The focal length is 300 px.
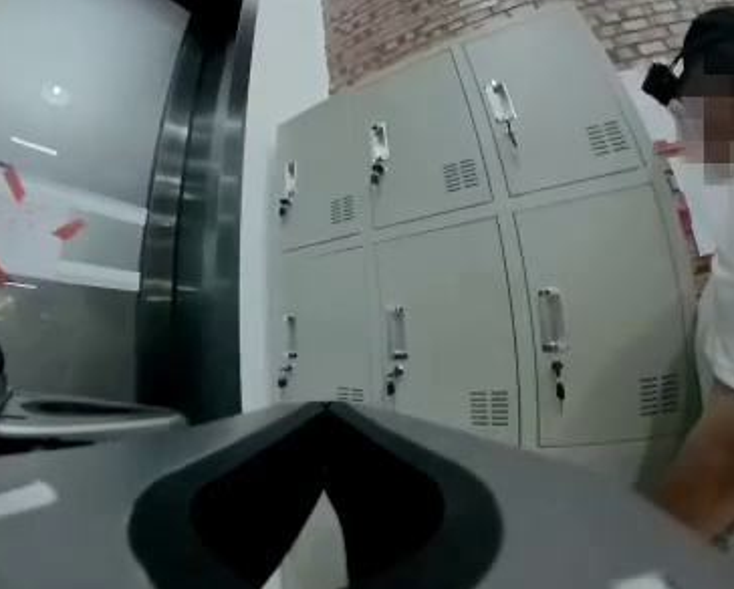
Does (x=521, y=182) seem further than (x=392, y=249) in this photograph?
No

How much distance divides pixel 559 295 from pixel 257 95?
103.8cm

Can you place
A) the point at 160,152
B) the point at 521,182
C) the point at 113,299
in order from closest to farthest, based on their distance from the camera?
the point at 521,182 < the point at 113,299 < the point at 160,152

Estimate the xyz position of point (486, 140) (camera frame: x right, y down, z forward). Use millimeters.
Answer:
(251, -306, 557)

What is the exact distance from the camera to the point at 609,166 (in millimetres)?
443

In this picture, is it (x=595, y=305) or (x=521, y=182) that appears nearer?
(x=595, y=305)

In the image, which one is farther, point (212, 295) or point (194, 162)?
point (194, 162)

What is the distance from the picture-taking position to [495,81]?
1.798ft

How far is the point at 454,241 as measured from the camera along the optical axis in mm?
579

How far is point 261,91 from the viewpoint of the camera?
872mm

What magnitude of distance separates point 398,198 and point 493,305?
298 mm

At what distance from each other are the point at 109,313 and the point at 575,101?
113.6 cm

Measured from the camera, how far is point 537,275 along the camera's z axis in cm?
50.3

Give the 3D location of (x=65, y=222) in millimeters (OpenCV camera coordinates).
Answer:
(-718, -149, 512)

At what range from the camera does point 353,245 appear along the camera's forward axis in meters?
0.690

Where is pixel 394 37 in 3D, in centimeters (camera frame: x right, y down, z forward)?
(16.0, -120.1, 114.2)

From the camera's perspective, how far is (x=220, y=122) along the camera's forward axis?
28.54 inches

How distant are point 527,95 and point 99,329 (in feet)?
3.606

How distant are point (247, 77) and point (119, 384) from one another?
97.7cm

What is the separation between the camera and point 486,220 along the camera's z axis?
0.551 metres

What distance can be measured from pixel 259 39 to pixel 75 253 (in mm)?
999

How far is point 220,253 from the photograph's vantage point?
2.218 ft

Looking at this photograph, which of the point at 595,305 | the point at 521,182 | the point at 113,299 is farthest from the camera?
the point at 113,299
